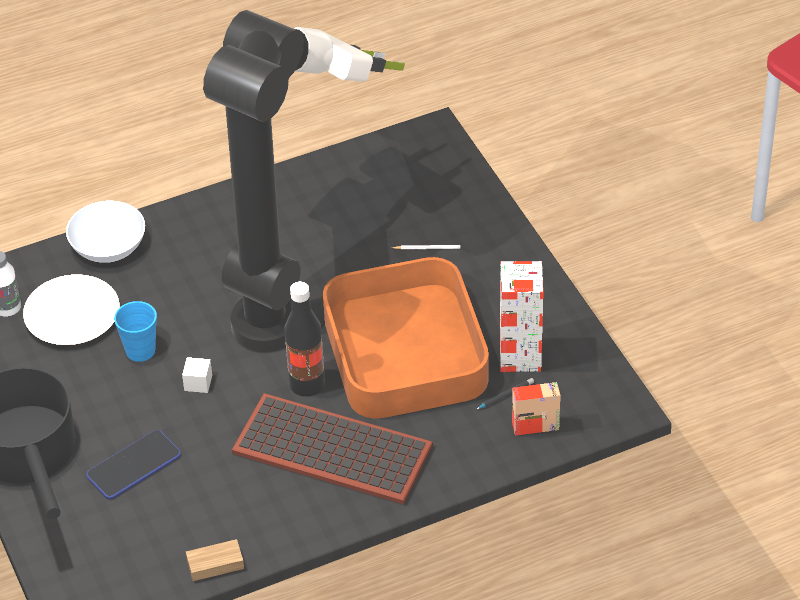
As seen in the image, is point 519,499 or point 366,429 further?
point 519,499

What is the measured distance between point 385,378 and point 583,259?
49.64 inches

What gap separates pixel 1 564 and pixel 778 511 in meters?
1.521

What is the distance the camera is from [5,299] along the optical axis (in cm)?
408.6

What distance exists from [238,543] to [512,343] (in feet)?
1.870

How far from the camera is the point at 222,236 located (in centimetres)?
423.6

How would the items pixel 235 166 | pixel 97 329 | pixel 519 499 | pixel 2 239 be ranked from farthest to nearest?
pixel 2 239 → pixel 519 499 → pixel 97 329 → pixel 235 166

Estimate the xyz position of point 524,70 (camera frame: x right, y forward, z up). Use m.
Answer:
(0.291, 5.586, 0.537)

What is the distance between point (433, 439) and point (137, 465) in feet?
1.587

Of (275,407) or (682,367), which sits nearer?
(275,407)

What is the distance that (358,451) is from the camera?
3.873 metres

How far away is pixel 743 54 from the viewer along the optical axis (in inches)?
220.70

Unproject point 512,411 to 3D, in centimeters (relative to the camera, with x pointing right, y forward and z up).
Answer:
(18.4, 390.2, -18.2)

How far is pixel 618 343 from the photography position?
499.4 cm

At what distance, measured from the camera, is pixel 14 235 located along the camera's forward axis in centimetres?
525.4

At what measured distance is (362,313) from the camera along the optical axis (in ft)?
13.442

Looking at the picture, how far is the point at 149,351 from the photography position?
13.208ft

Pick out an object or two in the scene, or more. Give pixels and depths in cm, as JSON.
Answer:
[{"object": "box", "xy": [535, 408], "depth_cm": 386.4}, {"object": "block", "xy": [214, 560], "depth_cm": 372.1}]
